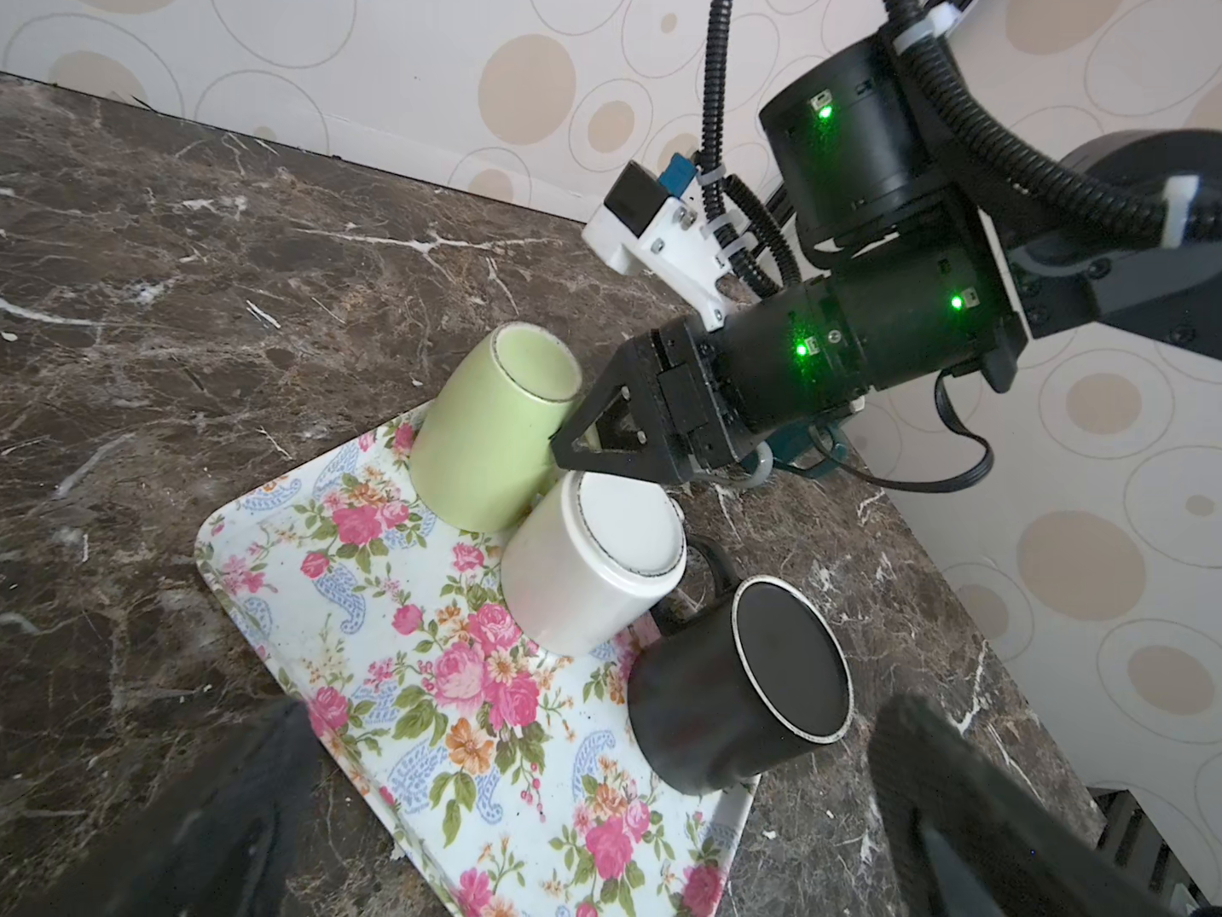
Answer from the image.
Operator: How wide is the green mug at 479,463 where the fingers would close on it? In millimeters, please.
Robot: roughly 74 mm
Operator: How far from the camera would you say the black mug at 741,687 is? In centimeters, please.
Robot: roughly 27.8 cm
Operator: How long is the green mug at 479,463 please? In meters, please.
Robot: roughly 0.122 m
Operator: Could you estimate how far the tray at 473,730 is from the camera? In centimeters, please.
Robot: roughly 28.5 cm
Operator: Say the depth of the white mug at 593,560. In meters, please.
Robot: roughly 0.287 m
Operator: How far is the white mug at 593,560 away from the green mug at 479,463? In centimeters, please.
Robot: roughly 8.2 cm
